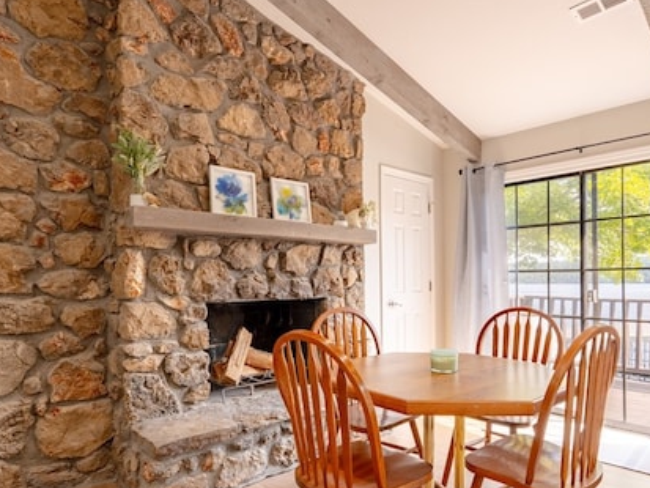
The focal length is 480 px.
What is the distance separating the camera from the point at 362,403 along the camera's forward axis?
1.44 m

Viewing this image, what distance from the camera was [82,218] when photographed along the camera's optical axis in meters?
2.75

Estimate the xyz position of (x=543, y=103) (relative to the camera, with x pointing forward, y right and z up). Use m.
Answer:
(3.45, 1.61, 1.03)

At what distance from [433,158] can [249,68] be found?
195 cm

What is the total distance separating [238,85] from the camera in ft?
10.3

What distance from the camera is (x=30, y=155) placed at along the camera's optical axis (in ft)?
8.60

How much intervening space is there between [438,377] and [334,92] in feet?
8.03

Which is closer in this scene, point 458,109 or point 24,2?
point 24,2

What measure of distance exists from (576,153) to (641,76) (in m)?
0.69

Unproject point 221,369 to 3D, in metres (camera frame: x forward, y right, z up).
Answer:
(3.04, -0.64, -0.80)

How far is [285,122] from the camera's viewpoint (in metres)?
3.35

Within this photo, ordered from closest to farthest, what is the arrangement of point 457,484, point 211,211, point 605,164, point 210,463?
1. point 457,484
2. point 210,463
3. point 211,211
4. point 605,164

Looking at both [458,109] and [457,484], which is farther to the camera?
[458,109]

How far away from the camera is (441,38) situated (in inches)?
121

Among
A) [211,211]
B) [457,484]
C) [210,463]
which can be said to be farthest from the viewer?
[211,211]

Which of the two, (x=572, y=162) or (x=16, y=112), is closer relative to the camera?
(x=16, y=112)

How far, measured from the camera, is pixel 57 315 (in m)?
2.64

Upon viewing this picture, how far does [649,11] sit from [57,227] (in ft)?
10.3

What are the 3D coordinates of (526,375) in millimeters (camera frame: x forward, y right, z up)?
(1851, 826, -538)

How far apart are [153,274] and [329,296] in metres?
1.23

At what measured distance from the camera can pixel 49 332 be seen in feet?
8.57

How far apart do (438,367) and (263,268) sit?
1509 millimetres

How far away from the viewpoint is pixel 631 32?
8.69 feet
